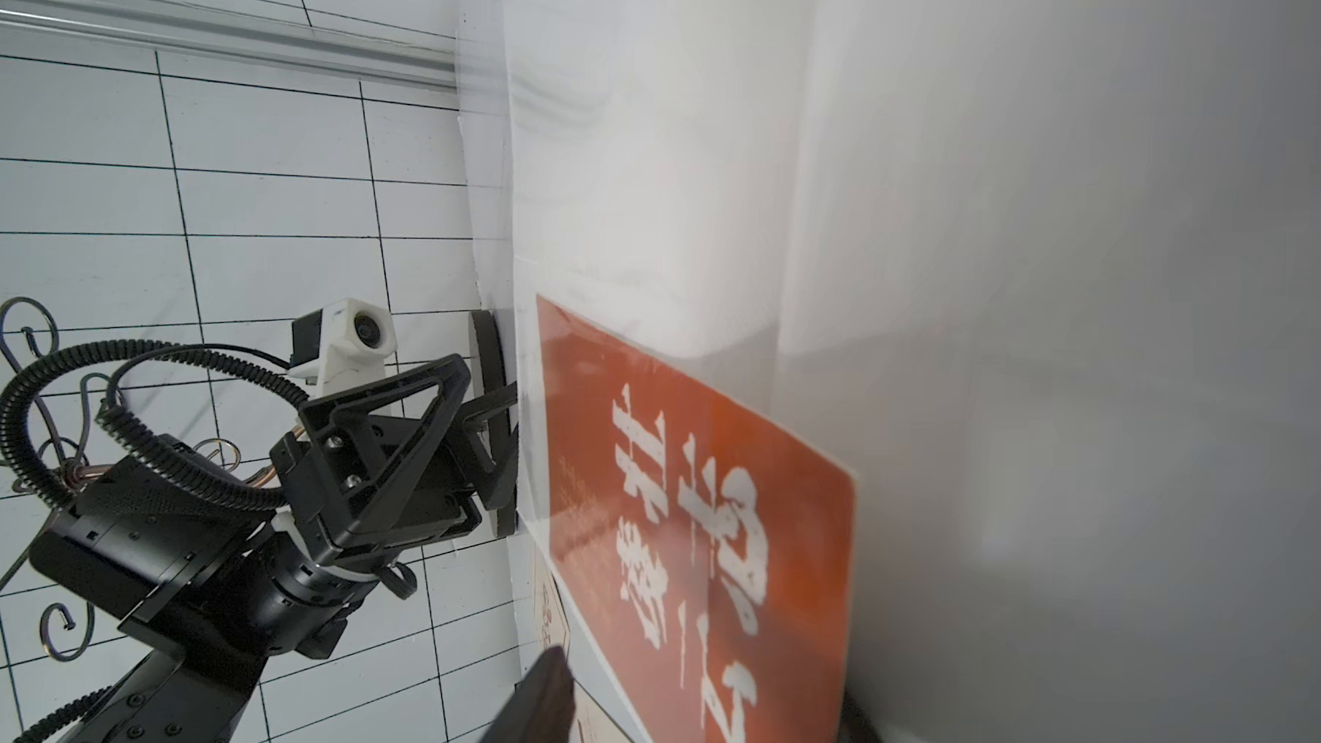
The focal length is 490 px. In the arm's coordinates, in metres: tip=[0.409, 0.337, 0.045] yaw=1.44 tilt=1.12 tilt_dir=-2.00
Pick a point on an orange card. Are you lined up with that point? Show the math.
Orange card: at (698, 508)
Going straight down, the gripper lands at: (695, 666)
Error right in the image ≈ -0.002 m
Error up in the image ≈ 0.030 m
Image right, in the arm's axes = (cos(yaw), sin(yaw)) = (cos(1.44), sin(1.44)) = (0.130, 0.991)
Image up, in the arm's axes = (-sin(yaw), cos(yaw)) = (-0.991, 0.130)
Move = error right × image right + error up × image up = -0.002 × (0.130, 0.991) + 0.030 × (-0.991, 0.130) = (-0.030, 0.002) m
New position = tip + move = (0.409, 0.337) + (-0.030, 0.002) = (0.379, 0.339) m
Length of the move = √((-0.030)² + 0.002²) = 0.030 m
Lined up (within 0.02 m)? 0.030 ≥ 0.02, so no
